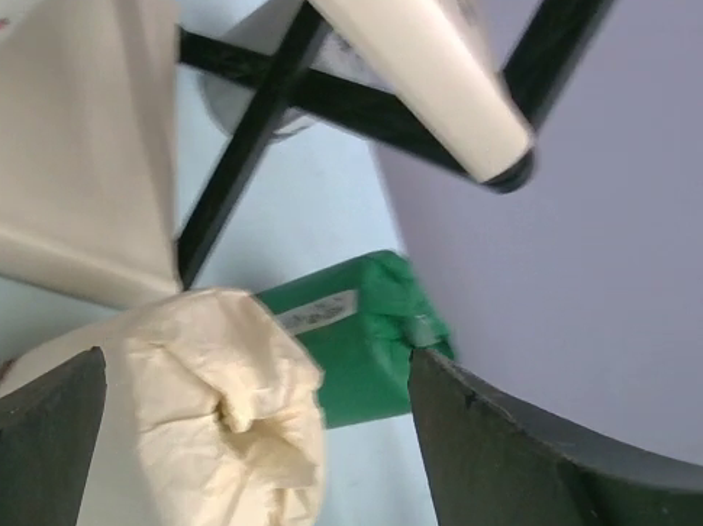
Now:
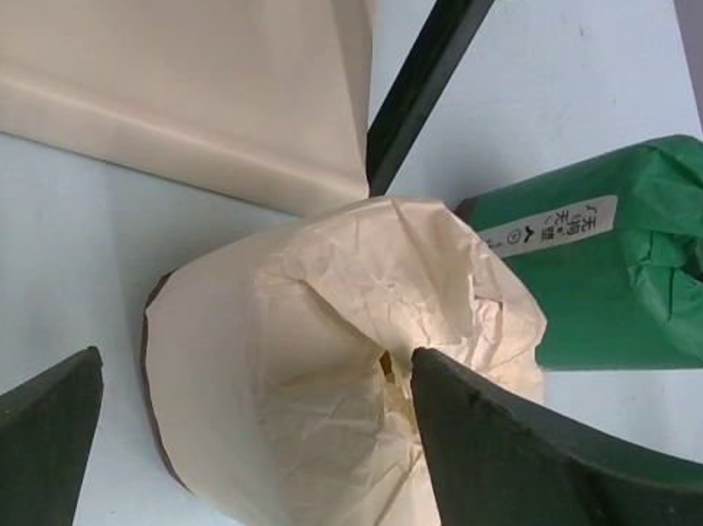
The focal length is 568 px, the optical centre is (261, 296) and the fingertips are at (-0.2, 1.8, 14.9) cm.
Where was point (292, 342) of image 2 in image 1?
[157, 390]
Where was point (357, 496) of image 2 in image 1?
[209, 505]
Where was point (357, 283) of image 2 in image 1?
[198, 347]
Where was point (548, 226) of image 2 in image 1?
[310, 314]
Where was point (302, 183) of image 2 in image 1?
[127, 281]
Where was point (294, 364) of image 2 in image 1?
[160, 407]
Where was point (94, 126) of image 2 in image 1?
out of view
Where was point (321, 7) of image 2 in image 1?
[136, 143]
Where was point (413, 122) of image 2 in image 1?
[211, 234]
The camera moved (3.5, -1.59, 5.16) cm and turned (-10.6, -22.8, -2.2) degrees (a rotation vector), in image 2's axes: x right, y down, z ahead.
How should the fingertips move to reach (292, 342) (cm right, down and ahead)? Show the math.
Same point in image 1: (157, 390)
Lens distortion: small
Corrected for the turn = (157, 390) rotated by (10.6, 22.8, 2.2) degrees = (385, 283)
Shift in x = 385 − 292 = 93 px
Pixels from centre = 385 − 261 = 124 px
Depth = (focal length × move right − pixels from centre × move ahead) ÷ shift = (568 × 3.5 − 124 × 5.16) ÷ 93 = (1988 − 639.84) ÷ 93 = 1348.16 ÷ 93 = 14.5 cm
Right of the camera = (x − centre x) × depth ÷ focal length = (292 − 261) × 14.5 ÷ 568 = 0.8 cm
Down from the camera = (y − centre y) × depth ÷ focal length = (342 − 296) × 14.5 ÷ 568 = 1.2 cm
Offset = (right, down, depth) − fingertips = (0.8, 1.2, 14.5) − (-0.2, 1.8, 14.9) = (1.0, -0.6, -0.4) cm
If I closed now, would that point be between the fingertips? yes
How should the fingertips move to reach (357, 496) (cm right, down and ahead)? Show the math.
Same point in image 1: (209, 505)
Lens distortion: small
Corrected for the turn = (209, 505) rotated by (10.6, 22.8, 2.2) degrees = (432, 399)
Shift in y = 399 − 496 = -97 px
Pixels from centre = 399 − 296 = 103 px
Depth = (focal length × move down − pixels from centre × move ahead) ÷ shift = (568 × (-1.59) − 103 × 5.16) ÷ (-97) = (-903.12 − 531.48) ÷ (-97) = -1434.6 ÷ (-97) = 14.8 cm
Right of the camera = (x − centre x) × depth ÷ focal length = (357 − 261) × 14.8 ÷ 568 = 2.5 cm
Down from the camera = (y − centre y) × depth ÷ focal length = (496 − 296) × 14.8 ÷ 568 = 5.2 cm
Offset = (right, down, depth) − fingertips = (2.5, 5.2, 14.8) − (-0.2, 1.8, 14.9) = (2.7, 3.4, -0.1) cm
If I closed now, would that point be between the fingertips? no
